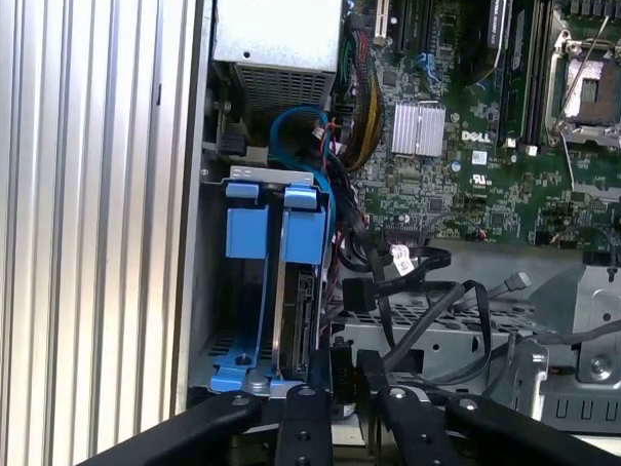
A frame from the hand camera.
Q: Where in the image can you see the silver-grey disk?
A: (x=296, y=309)
